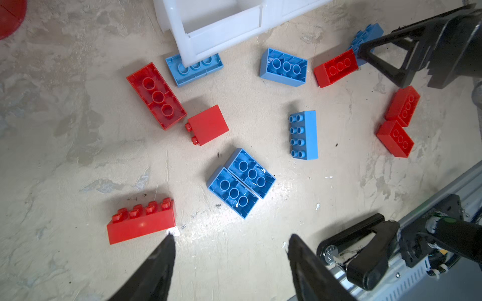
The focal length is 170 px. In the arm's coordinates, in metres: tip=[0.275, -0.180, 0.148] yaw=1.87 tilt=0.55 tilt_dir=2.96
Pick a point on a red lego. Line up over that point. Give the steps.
Red lego: pixel (148, 83)
Going straight down, the gripper lands at: (202, 188)
Offset right in the image ~ -0.062 m
Offset up in the image ~ 0.118 m
Image right, in the arm's axes = (cos(yaw), sin(yaw)) = (cos(1.87), sin(1.87)) = (-0.295, 0.956)
Image up, in the arm's axes = (-sin(yaw), cos(yaw)) = (-0.956, -0.295)
Move = offset right * image right + offset up * image up = -0.062 * (-0.295, 0.956) + 0.118 * (-0.956, -0.295) = (-0.095, -0.094) m
New position = tip + move = (0.275, -0.180) + (-0.095, -0.094) = (0.180, -0.274) m
Distance to move = sqrt((-0.095)**2 + (-0.094)**2) = 0.134 m
Lined up already (within 0.02 m)? 0.134 >= 0.02, so no
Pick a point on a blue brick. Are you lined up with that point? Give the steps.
Blue brick: pixel (278, 62)
Going straight down, the gripper lands at: (202, 188)
Offset right in the image ~ 0.101 m
Offset up in the image ~ 0.158 m
Image right, in the arm's axes = (cos(yaw), sin(yaw)) = (cos(1.87), sin(1.87)) = (-0.295, 0.956)
Image up, in the arm's axes = (-sin(yaw), cos(yaw)) = (-0.956, -0.295)
Move = offset right * image right + offset up * image up = 0.101 * (-0.295, 0.956) + 0.158 * (-0.956, -0.295) = (-0.181, 0.050) m
New position = tip + move = (0.275, -0.180) + (-0.181, 0.050) = (0.094, -0.130) m
Distance to move = sqrt((-0.181)**2 + 0.050**2) = 0.188 m
Lined up (within 0.02 m)? 0.188 >= 0.02, so no
